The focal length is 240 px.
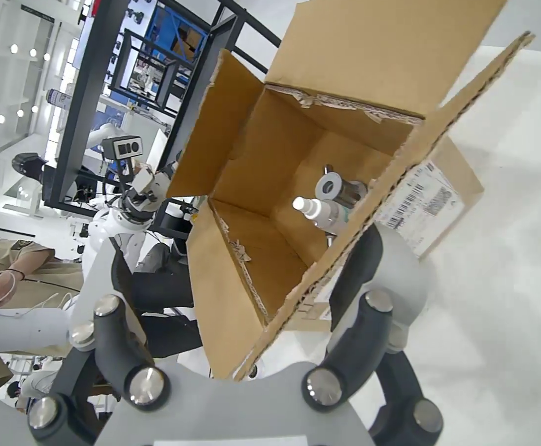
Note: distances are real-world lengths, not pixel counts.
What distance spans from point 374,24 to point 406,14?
0.033 meters

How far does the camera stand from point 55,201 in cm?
68.4

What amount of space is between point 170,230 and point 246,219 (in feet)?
2.061

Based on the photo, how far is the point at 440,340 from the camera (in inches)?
10.68

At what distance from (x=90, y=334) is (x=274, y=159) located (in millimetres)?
438

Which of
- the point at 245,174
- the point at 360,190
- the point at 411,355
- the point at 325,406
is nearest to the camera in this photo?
the point at 325,406

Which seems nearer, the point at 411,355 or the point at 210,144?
the point at 411,355

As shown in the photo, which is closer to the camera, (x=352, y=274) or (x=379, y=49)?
(x=352, y=274)

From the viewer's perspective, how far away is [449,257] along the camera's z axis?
0.928 feet

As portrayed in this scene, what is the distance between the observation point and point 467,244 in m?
0.272

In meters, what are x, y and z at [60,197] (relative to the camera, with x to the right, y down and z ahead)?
(-0.684, -0.076, 0.699)

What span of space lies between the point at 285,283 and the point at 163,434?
296 millimetres

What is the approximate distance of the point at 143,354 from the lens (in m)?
0.066

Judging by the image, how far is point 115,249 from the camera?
0.320ft

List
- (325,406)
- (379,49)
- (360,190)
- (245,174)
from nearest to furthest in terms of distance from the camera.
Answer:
(325,406)
(379,49)
(360,190)
(245,174)

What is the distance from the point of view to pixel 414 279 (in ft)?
0.268

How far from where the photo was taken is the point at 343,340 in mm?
69

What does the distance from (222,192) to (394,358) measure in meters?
0.425

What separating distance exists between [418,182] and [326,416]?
0.720ft

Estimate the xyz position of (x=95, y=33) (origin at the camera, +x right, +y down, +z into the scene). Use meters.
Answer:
(-0.458, -0.497, 0.538)

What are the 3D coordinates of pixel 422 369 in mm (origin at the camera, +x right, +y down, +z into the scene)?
(168, 165, 278)

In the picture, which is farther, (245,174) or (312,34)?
(245,174)

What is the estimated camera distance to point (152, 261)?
50.65 inches
